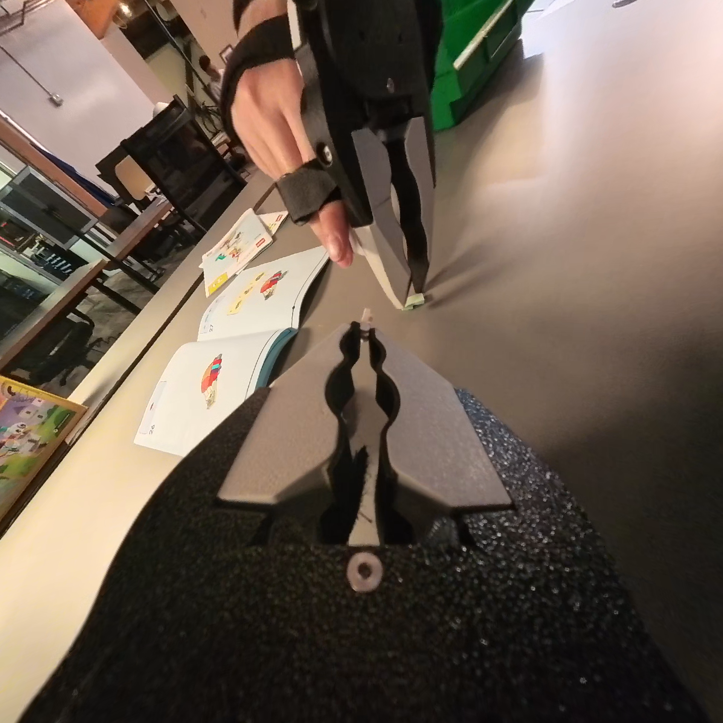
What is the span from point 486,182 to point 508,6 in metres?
0.239

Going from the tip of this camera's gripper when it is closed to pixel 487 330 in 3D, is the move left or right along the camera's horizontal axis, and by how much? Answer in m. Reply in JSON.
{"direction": "right", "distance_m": 0.074}

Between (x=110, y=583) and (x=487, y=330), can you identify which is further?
(x=487, y=330)

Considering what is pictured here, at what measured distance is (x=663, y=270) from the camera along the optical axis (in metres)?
0.147

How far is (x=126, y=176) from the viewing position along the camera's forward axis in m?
2.058

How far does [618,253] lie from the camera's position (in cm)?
16.4

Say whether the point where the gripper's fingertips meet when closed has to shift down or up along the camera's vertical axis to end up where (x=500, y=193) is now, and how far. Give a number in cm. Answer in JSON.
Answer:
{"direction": "up", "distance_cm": 11.9}

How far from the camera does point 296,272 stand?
327mm

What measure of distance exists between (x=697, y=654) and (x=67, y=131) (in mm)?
7694

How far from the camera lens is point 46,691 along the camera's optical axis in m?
0.041

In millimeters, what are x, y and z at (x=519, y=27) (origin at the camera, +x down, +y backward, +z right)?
(-402, -365, 190)

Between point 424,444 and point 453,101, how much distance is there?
0.392m

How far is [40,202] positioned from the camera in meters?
1.490

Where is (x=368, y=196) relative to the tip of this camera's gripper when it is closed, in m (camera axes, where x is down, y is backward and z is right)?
(-0.069, -0.002, 0.004)

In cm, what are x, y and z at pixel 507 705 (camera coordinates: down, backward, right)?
(4.3, -3.8, 1.8)

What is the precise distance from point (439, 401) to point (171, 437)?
27.7 cm

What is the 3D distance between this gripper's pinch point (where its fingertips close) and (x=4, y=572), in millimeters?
446

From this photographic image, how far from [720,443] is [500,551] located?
0.112 meters

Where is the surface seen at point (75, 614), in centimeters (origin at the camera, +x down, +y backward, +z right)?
(18.3, -21.9, -20.6)

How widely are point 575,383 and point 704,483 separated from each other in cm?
5.2

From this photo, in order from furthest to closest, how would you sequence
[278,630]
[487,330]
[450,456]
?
[487,330]
[450,456]
[278,630]

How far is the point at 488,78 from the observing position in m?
0.357

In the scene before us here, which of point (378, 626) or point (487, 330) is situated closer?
point (378, 626)

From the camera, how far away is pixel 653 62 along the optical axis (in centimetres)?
23.4

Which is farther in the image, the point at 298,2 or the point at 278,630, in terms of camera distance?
the point at 298,2

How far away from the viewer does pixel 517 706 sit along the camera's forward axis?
0.038 metres

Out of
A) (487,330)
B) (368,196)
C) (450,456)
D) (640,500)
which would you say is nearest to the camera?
(450,456)
